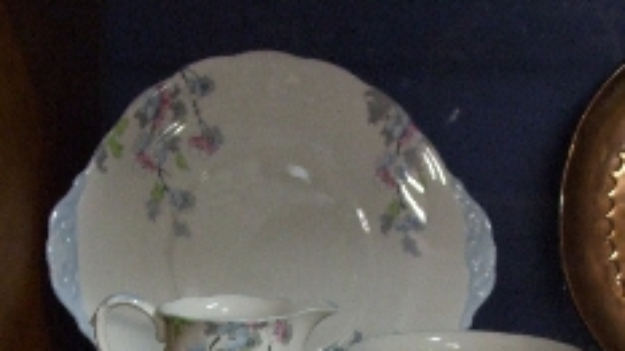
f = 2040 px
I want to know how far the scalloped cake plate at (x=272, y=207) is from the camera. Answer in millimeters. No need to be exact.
1011 millimetres
